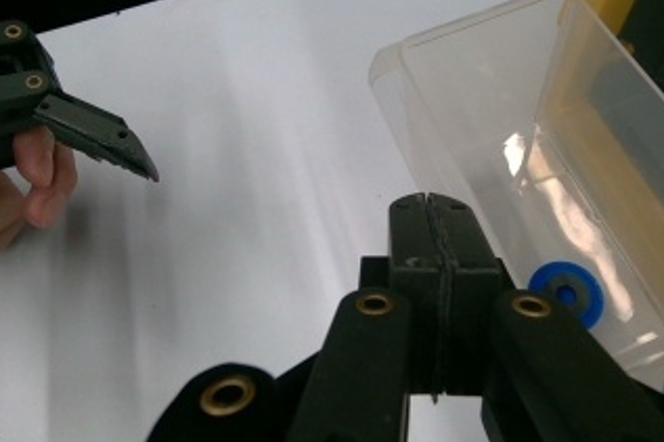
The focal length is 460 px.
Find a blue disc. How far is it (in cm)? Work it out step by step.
Pixel: (562, 279)
Endpoints: (539, 268), (602, 309)
Span in pixels = sqrt((602 - 539)^2 + (309 - 268)^2) = 75 px
Physical span ≈ 3.0 cm
Distance = focal length * physical span / span in pixels = 460 * 3.0 / 75 = 18.4 cm
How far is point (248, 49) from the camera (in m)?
0.301
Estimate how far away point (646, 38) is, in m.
0.199
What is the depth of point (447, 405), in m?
0.195
